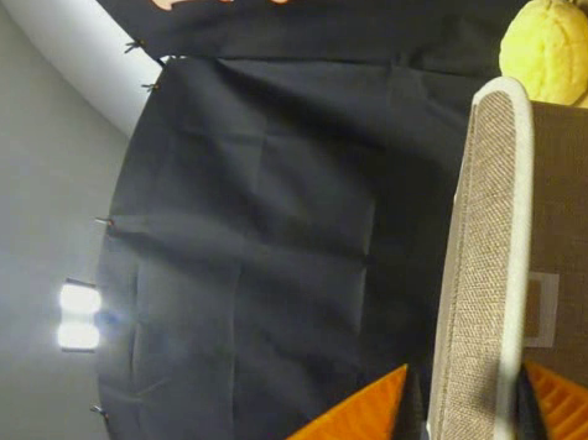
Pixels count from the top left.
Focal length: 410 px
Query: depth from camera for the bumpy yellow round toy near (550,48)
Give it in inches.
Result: 14.2 inches
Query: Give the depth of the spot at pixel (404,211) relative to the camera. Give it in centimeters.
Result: 107.3 centimeters
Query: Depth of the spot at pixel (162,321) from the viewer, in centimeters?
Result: 125.5 centimeters
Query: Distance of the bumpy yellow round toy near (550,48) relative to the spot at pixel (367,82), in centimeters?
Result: 79.1 centimeters
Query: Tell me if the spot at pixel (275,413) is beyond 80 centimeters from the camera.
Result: yes
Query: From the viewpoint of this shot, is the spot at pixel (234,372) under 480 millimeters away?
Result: no
